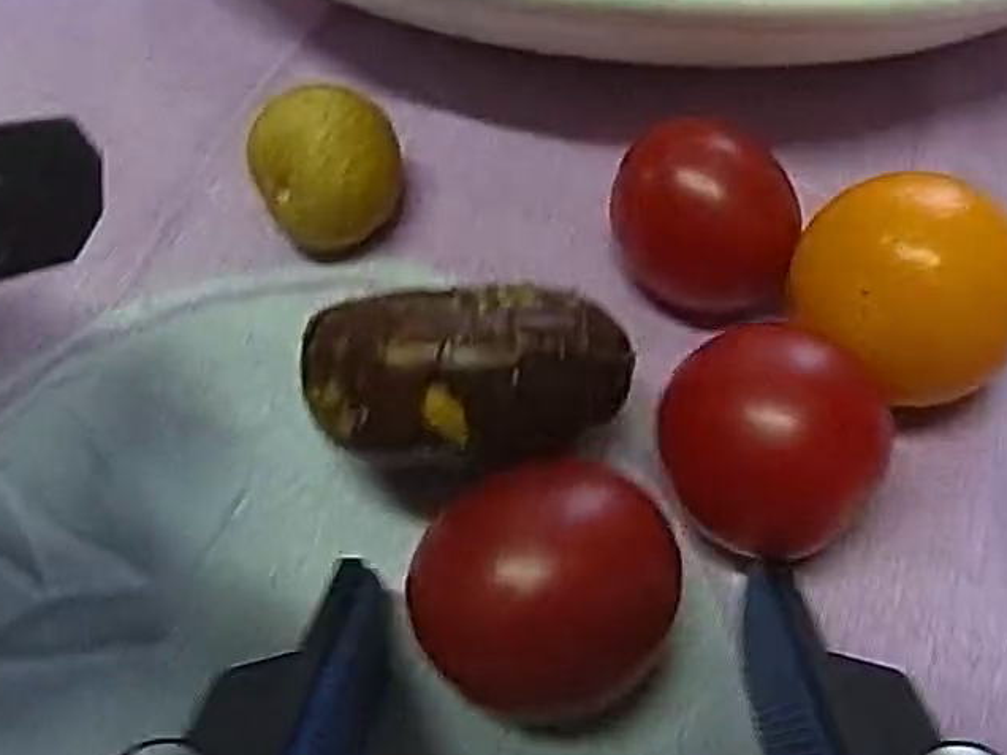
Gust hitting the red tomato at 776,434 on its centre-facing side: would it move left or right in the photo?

Right.

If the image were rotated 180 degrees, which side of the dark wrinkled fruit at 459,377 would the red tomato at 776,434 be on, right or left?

Left.

